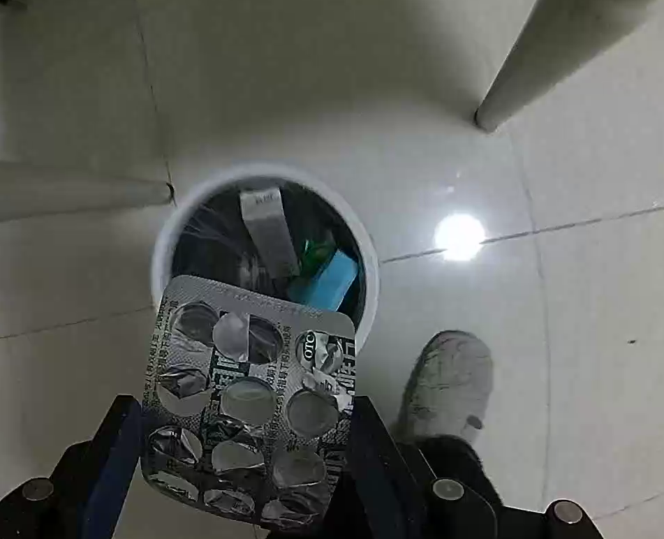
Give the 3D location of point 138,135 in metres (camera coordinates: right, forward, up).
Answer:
(-0.338, 0.703, 0.249)

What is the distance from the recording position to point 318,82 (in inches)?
25.96

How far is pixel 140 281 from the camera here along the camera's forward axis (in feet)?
2.370

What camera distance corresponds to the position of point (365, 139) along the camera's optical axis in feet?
2.161

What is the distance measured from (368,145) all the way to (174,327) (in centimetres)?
58.9

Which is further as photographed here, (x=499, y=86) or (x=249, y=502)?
(x=499, y=86)

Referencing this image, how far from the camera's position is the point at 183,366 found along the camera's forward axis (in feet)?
0.375

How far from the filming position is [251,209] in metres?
0.453

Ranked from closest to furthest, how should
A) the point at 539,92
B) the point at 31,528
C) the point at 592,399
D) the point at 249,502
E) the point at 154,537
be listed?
the point at 31,528 → the point at 249,502 → the point at 539,92 → the point at 592,399 → the point at 154,537

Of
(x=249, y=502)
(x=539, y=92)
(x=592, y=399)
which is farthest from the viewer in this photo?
(x=592, y=399)

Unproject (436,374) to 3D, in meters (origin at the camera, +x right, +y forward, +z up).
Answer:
(0.160, 0.628, -0.153)

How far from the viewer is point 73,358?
2.486 ft

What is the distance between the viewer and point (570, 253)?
0.635 meters

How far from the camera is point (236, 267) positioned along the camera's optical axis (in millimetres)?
602

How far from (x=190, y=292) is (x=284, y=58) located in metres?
0.645

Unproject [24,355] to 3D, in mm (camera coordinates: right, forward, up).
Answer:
(-674, 777, -188)

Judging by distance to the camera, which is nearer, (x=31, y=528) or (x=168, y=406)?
(x=31, y=528)

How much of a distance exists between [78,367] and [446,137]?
80.9 centimetres

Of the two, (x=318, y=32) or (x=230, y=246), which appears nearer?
(x=230, y=246)

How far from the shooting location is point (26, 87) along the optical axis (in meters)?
0.729

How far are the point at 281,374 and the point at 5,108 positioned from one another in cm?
103.3

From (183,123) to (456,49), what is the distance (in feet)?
1.576
